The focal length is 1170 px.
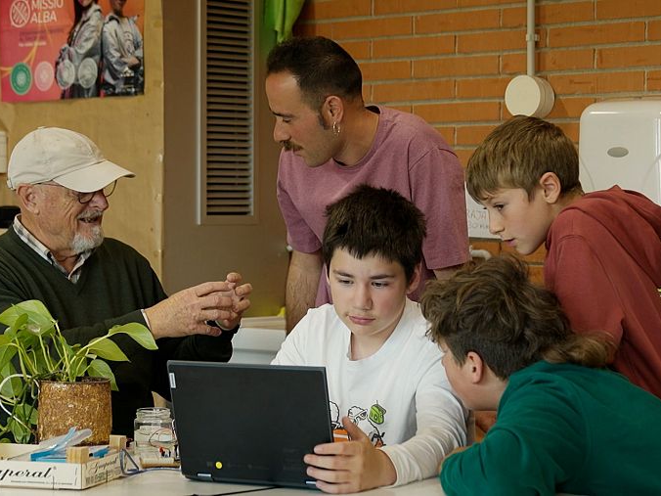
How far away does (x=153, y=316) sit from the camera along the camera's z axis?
2634mm

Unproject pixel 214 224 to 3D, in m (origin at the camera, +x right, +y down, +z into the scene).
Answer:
(-0.43, -0.09, 4.34)

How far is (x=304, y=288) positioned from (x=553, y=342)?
1.40 m

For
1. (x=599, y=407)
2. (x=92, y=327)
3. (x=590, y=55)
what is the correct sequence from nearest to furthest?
(x=599, y=407) → (x=92, y=327) → (x=590, y=55)

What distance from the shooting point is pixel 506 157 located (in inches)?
85.6

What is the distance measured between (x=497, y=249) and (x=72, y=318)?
1.83m

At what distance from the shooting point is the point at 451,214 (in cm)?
287

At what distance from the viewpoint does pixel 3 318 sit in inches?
83.3

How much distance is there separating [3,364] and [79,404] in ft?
0.57

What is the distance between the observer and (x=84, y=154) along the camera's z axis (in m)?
2.92

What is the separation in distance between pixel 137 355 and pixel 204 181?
4.96ft

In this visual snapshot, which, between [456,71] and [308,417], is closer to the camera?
[308,417]

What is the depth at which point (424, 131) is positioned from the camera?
9.58ft

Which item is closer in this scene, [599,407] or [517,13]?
[599,407]

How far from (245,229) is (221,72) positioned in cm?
60

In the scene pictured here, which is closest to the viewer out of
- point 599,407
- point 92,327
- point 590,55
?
point 599,407

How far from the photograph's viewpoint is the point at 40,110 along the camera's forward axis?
4585mm

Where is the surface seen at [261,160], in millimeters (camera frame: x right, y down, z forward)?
(-263, -332, 4477)

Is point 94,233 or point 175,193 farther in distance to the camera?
point 175,193

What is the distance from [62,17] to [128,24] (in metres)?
0.38

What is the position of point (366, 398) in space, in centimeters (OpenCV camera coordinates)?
(7, 29, 228)

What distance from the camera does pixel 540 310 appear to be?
193 cm

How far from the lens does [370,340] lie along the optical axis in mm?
2353
